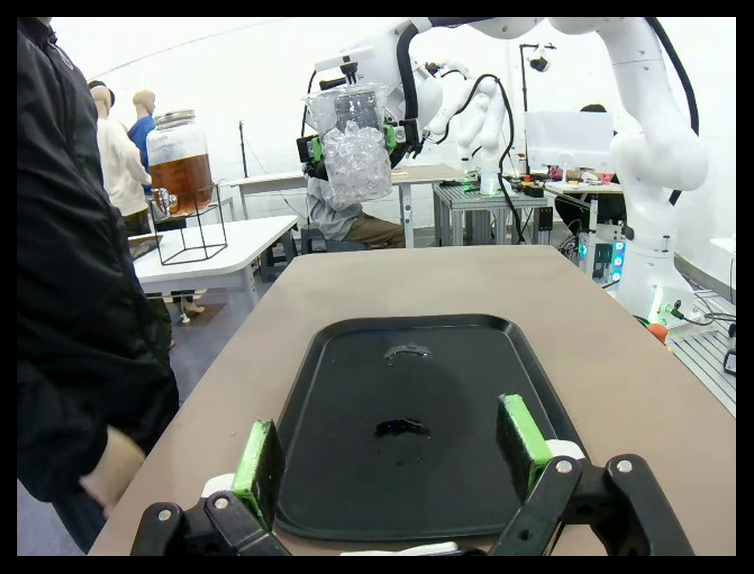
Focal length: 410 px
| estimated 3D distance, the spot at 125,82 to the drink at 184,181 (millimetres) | 4308 |
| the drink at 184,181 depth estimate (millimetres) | 874 |
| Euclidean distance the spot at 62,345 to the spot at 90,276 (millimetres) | 84 |
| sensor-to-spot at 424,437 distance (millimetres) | 348 |
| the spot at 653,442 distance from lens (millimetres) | 294 |
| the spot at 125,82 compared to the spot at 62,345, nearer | spot at 62,345 |
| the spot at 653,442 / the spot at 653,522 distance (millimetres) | 303 |
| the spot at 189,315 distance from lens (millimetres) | 2863 |
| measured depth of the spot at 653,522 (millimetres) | 69 |
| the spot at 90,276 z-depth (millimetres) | 375 |
